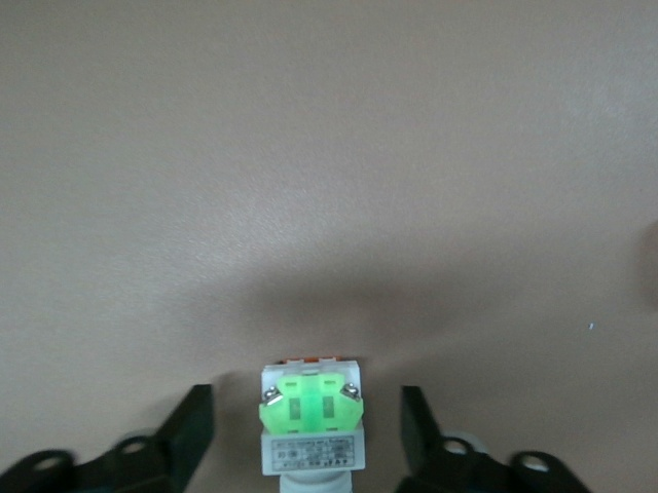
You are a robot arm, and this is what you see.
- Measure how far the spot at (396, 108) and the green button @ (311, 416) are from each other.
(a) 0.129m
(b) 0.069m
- (a) 0.129m
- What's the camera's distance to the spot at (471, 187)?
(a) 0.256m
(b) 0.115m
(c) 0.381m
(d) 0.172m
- (d) 0.172m
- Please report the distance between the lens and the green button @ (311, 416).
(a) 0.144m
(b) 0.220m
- (a) 0.144m
